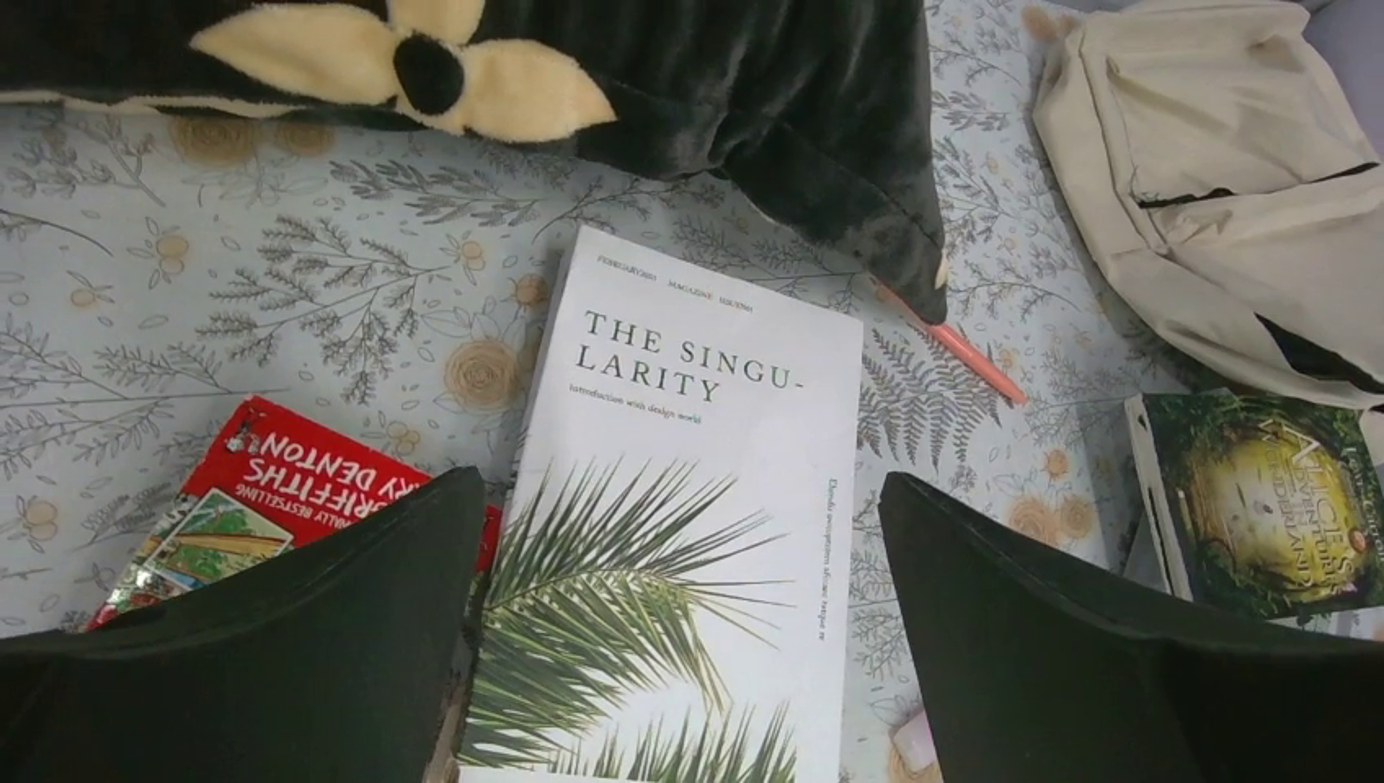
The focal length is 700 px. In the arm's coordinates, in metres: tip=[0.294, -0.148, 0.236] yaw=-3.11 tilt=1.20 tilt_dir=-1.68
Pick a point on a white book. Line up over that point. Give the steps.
White book: at (660, 667)
Spot straight below the gripper: (554, 555)
Offset right in the image ~ 0.050 m
Offset up in the image ~ -0.048 m
Image right, in the arm's axes = (cos(yaw), sin(yaw)) = (cos(-3.11), sin(-3.11)) = (-1.000, -0.032)
Image up, in the arm's axes = (-sin(yaw), cos(yaw)) = (0.032, -1.000)
Move = offset right * image right + offset up * image up = 0.050 * (-1.000, -0.032) + (-0.048) * (0.032, -1.000) = (-0.052, 0.046) m
Goal = tip + move = (0.294, -0.148) + (-0.052, 0.046) = (0.242, -0.102) m
Length of the move = sqrt((-0.052)**2 + 0.046**2) = 0.069 m
Lined up before moving (within 0.02 m)? 0.069 >= 0.02, so no
